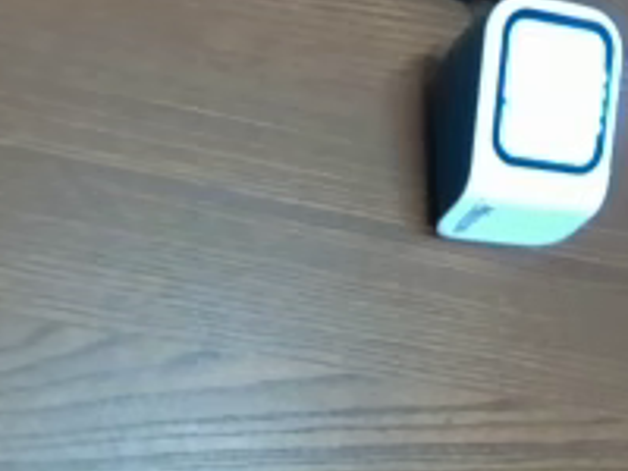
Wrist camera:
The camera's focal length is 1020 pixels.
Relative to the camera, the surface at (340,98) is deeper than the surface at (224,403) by 3.4 inches.
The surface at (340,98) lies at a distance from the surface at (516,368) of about 7.5 inches.
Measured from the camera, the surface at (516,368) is 23.9 inches away.
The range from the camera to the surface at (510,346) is 24.0 inches.
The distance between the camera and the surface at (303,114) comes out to 23.7 inches.
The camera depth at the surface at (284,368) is 21.6 inches.
